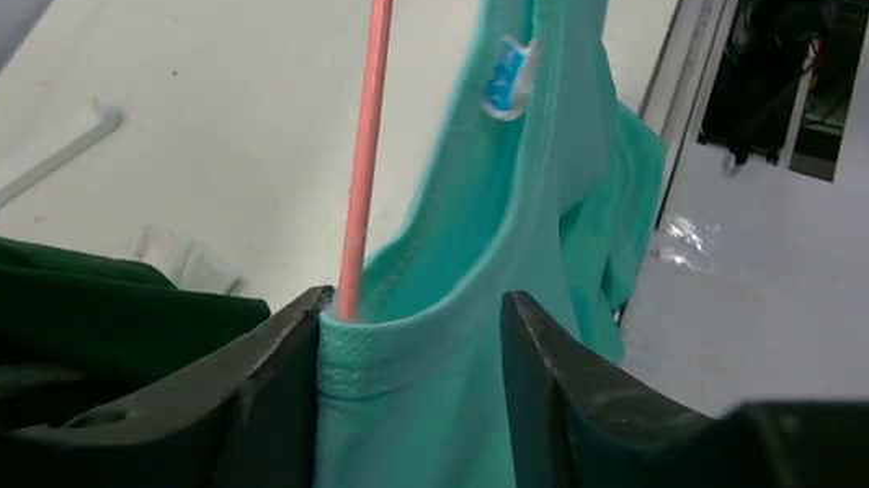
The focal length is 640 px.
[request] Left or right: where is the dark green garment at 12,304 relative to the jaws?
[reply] Left.
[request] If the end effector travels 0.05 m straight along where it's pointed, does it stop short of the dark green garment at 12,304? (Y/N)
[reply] Y.
